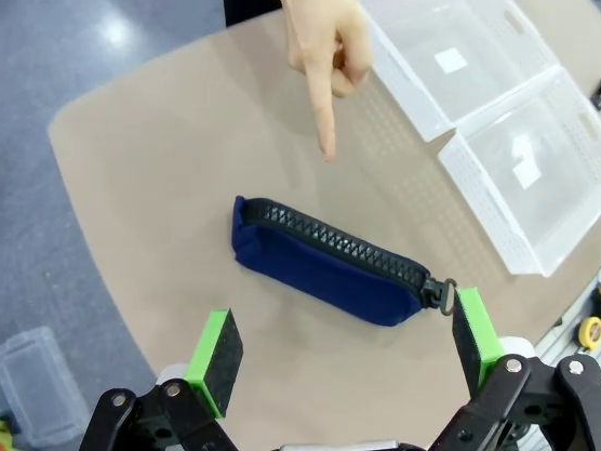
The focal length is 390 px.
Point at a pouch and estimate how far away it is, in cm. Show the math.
Position in the image: (331, 275)
Opposite edges: (232, 223), (429, 307)
Size in the image = √((429 − 232)² + (307 − 223)²) = 214 px
Physical size ≈ 21.3 cm
Distance from the camera = focal length × physical size / size in the image = 390 × 21.3 / 214 = 38.8 cm
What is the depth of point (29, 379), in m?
1.012
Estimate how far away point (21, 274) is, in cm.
112.0
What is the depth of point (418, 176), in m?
0.493
